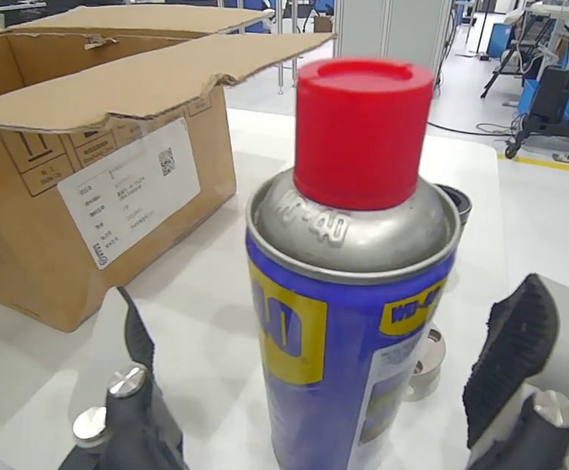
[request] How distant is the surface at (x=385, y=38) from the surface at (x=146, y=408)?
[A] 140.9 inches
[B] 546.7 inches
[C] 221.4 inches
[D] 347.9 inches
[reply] A
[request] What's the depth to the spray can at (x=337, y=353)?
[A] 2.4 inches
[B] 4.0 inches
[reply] B
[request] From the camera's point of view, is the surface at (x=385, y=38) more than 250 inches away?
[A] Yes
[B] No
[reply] B
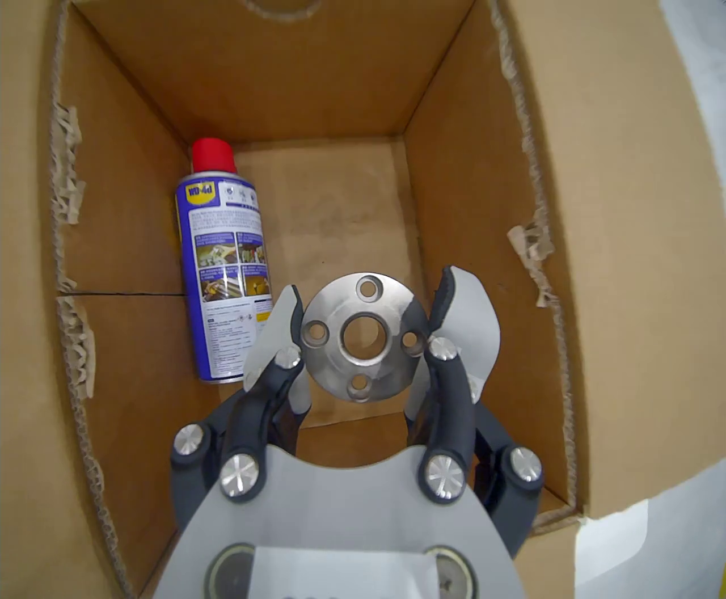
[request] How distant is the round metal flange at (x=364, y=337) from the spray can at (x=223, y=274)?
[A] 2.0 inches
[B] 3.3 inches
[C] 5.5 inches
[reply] C
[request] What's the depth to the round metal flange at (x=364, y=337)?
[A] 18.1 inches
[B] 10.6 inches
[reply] B
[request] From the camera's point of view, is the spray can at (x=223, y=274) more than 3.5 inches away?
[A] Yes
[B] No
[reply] A
